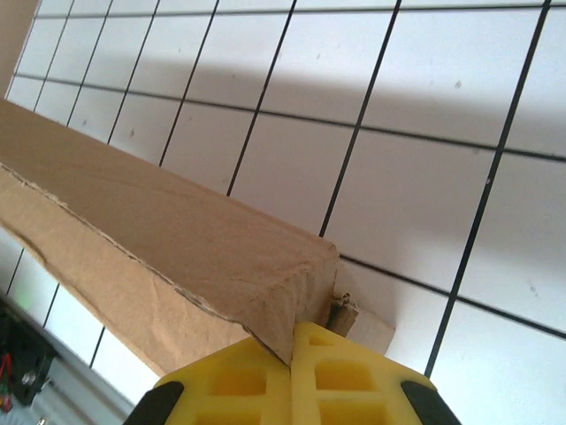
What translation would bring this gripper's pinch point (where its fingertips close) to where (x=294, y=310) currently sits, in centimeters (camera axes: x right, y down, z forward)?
(0.1, -1.1, -0.6)

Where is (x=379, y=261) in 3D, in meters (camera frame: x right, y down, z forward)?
(0.069, 0.032, 0.248)

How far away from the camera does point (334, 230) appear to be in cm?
26.8

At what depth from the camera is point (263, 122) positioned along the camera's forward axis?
0.32m

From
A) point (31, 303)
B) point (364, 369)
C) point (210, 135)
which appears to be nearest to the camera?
point (364, 369)

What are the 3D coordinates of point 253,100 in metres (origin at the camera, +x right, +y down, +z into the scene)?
(-0.028, -0.108, 0.327)

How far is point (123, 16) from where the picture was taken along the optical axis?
1.483 ft

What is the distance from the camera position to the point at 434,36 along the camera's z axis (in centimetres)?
25.8

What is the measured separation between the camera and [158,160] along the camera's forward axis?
0.37 metres

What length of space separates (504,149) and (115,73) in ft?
1.43

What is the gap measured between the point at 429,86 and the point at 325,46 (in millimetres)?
100

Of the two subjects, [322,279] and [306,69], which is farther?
[306,69]

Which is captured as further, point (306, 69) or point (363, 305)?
point (306, 69)

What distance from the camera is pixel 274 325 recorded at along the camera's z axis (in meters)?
0.08

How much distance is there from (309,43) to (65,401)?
1.446 feet

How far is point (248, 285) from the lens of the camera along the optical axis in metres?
0.08

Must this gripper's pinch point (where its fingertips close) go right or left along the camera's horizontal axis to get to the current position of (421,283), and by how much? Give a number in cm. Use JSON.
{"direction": "right", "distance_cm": 9.1}

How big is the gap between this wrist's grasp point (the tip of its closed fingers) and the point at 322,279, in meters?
0.02

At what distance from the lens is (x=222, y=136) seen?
337mm

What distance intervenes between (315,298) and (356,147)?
0.631 ft

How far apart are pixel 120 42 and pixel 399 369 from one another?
1.671 ft

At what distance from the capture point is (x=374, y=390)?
0.202ft

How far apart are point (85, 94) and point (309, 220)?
1.235 feet

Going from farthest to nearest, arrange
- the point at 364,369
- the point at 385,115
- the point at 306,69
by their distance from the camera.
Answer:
the point at 306,69
the point at 385,115
the point at 364,369

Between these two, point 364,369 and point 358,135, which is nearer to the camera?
point 364,369

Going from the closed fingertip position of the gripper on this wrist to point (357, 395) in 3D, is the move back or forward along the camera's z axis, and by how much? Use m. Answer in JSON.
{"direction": "back", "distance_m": 0.034}

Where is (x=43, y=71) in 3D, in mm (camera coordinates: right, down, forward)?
(-362, -219, 524)
